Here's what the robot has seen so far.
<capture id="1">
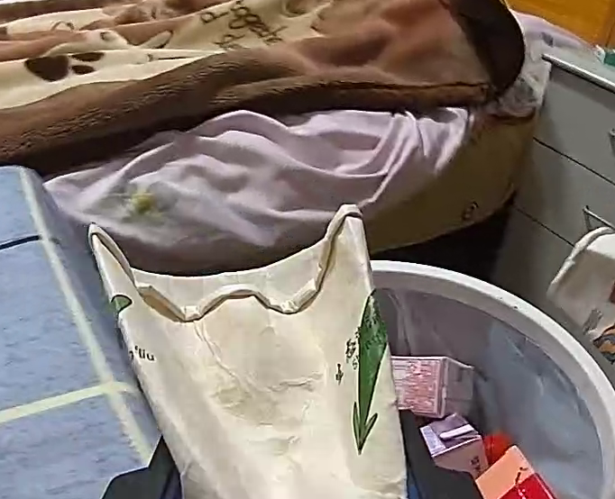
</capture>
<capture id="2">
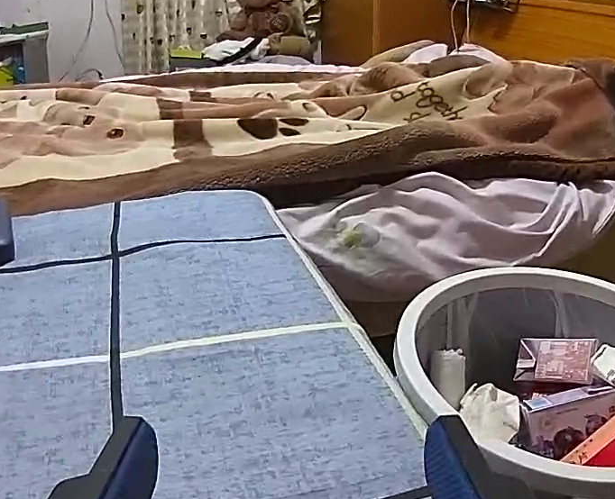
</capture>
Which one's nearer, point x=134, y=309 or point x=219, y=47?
point x=134, y=309
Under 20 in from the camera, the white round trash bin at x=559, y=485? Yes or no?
yes
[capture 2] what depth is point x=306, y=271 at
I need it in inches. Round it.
18
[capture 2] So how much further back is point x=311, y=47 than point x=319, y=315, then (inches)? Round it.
90
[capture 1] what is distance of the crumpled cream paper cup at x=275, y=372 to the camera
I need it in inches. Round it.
5
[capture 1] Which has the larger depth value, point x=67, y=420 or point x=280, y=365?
point x=67, y=420
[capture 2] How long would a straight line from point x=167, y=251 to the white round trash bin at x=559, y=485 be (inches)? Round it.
15
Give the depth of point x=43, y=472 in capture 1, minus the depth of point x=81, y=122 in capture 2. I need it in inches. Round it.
-39
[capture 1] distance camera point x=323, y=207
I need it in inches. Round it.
27
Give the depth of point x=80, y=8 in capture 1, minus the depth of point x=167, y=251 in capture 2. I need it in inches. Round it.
34
